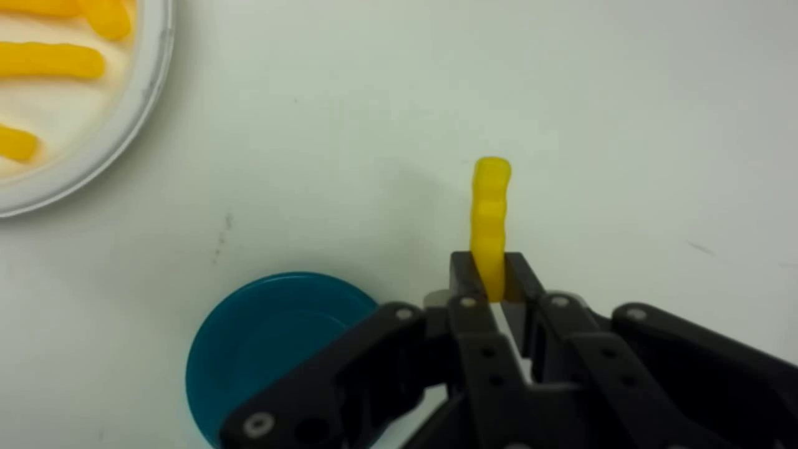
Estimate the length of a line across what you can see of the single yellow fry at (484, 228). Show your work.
True span ≈ 1.2 cm
Endpoints: (470, 228), (504, 230)
Span in the image = sqrt((504 - 470)^2 + (230 - 228)^2) = 34 px
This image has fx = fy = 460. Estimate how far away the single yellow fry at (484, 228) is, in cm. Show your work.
Depth = focal length * true span / span in the image = 460 * 1.2 / 34 = 16.2 cm
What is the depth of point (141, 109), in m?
0.187
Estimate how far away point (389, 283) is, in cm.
22.0
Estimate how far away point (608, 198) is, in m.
0.223
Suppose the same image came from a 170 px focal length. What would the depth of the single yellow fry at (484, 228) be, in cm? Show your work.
Depth = focal length * true span / span in the image = 170 * 1.2 / 34 = 6.0 cm
